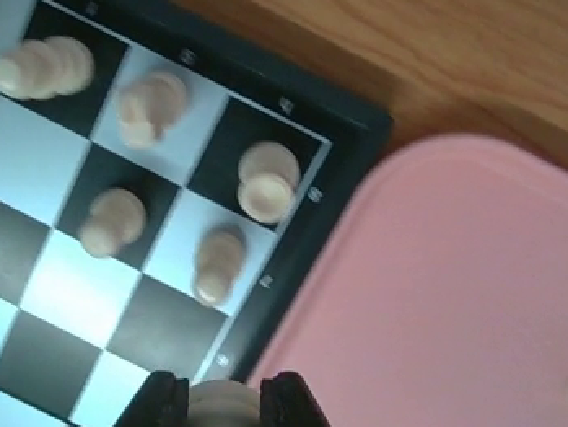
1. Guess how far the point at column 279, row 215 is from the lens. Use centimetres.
The point at column 279, row 215 sits 16.3 centimetres from the camera.
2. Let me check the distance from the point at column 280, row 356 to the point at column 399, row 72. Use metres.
Measured in 3D, the distance from the point at column 280, row 356 to the point at column 399, row 72 is 0.102 metres.
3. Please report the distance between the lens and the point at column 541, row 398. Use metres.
Looking through the camera, the point at column 541, row 398 is about 0.227 metres away.
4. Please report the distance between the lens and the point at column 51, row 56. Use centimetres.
Along the camera's viewing axis, the point at column 51, row 56 is 15.5 centimetres out.
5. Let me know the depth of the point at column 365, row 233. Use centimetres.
In this image, the depth of the point at column 365, row 233 is roughly 20.9 centimetres.
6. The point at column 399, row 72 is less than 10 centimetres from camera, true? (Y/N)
N.
